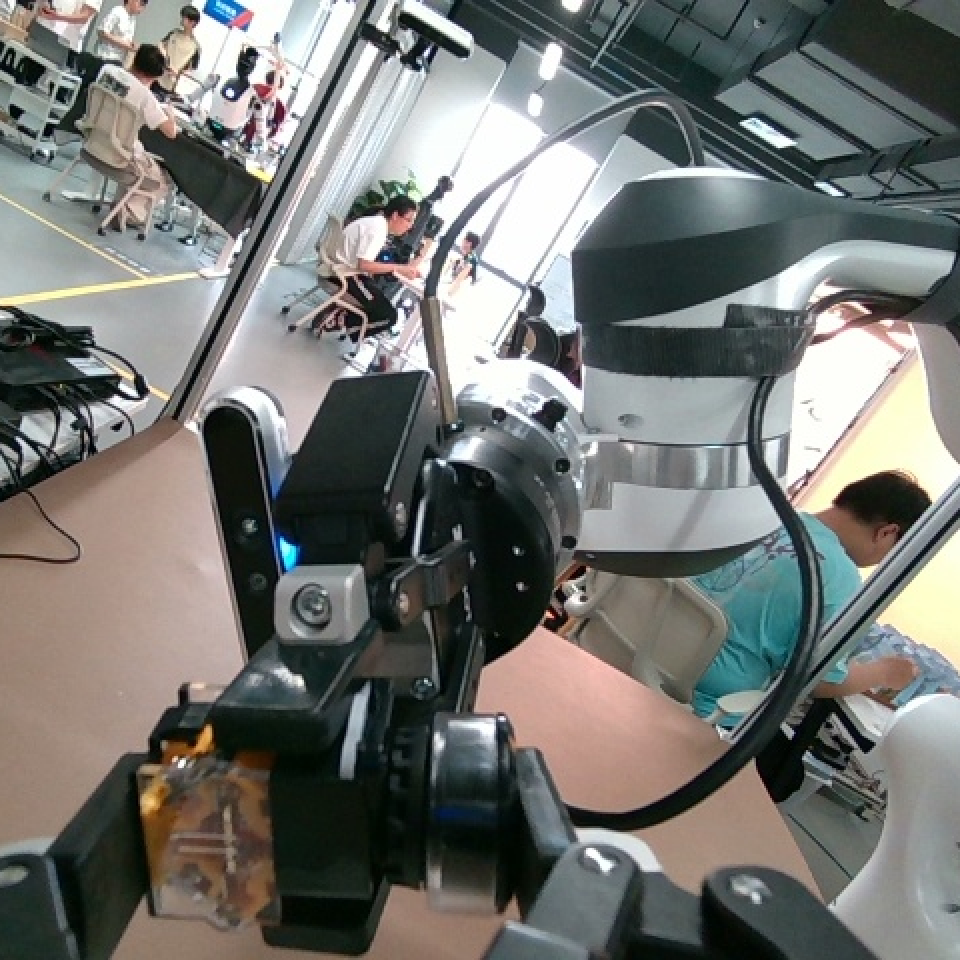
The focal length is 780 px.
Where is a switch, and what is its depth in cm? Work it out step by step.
Position in the image: (209, 841)
Endpoints: (143, 833), (271, 826)
Size in pixels = sqrt((271 - 143)**2 + (833 - 826)**2) = 128 px
Real size ~ 2.2 cm
Depth = focal length * real size / size in pixels = 780 * 2.2 / 128 = 13.4 cm
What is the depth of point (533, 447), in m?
0.292
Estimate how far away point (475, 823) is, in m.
0.127
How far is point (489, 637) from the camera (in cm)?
29.4
